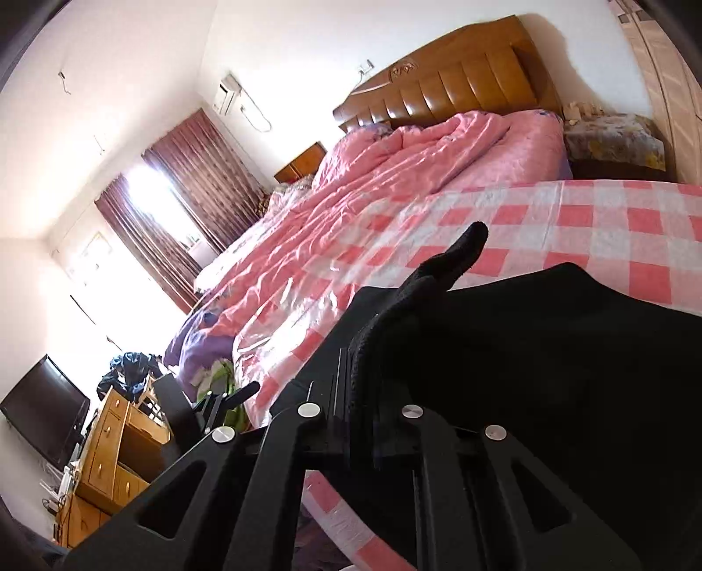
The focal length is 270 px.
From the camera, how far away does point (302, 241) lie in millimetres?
972

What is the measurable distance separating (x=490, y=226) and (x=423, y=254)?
0.13 meters

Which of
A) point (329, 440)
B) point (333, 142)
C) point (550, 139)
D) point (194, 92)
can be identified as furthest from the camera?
point (194, 92)

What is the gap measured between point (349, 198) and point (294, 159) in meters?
2.37

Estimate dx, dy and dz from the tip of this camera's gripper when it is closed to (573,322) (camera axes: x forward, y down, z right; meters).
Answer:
(0.064, -0.007, 0.207)

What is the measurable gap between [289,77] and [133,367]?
383.8 centimetres

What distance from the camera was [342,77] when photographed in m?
1.73

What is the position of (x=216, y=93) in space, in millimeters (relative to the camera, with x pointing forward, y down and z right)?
(2733, -2833, -1975)

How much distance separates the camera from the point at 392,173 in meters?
1.09

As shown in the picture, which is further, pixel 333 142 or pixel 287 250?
pixel 333 142

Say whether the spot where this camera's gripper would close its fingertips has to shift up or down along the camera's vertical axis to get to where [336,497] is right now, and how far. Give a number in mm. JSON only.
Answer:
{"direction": "down", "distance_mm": 199}

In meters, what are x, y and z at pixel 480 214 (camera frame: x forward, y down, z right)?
(0.447, -0.140, 0.233)

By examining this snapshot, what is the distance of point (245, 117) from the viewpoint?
9.705ft

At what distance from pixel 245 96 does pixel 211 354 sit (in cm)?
339.3

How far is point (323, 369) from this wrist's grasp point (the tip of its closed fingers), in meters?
0.20

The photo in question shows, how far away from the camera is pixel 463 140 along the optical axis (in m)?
0.97

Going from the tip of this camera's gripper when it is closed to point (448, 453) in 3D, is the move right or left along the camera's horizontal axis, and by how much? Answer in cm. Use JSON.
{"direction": "right", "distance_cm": 2.2}

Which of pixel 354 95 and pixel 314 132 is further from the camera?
pixel 314 132

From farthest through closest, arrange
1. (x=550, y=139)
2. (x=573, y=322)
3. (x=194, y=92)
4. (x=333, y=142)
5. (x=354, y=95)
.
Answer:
1. (x=194, y=92)
2. (x=333, y=142)
3. (x=354, y=95)
4. (x=550, y=139)
5. (x=573, y=322)

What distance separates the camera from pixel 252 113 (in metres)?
2.82

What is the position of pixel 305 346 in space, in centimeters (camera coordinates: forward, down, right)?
(49.4, 10.5, -9.2)

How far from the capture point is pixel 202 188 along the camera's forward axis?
3.46 metres

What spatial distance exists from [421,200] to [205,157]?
13.562 feet

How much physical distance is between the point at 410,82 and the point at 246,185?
3209 mm

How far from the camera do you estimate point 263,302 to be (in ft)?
2.80

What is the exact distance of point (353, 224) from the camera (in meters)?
0.77

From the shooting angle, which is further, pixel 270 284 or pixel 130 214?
pixel 130 214
